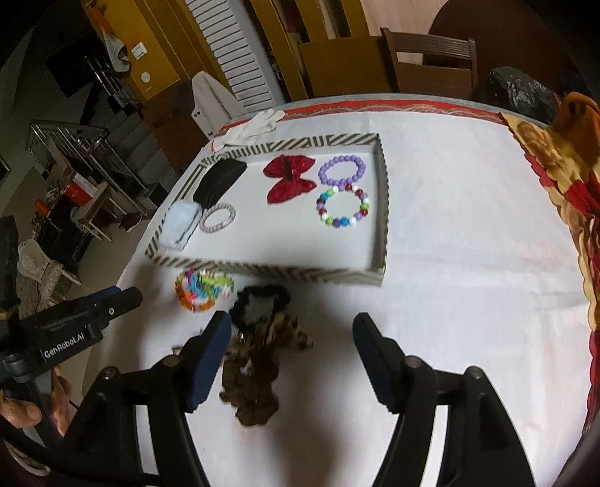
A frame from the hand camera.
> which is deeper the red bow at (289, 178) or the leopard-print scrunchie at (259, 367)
red bow
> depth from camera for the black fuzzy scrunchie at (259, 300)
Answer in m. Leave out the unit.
0.244
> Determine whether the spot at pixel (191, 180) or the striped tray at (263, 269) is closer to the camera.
striped tray at (263, 269)
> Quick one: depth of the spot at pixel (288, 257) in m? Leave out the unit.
0.262
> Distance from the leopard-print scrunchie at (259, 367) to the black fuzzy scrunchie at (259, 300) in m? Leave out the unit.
0.076
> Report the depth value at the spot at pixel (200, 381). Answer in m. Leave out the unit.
0.074
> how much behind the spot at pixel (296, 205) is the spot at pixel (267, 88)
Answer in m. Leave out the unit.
0.595
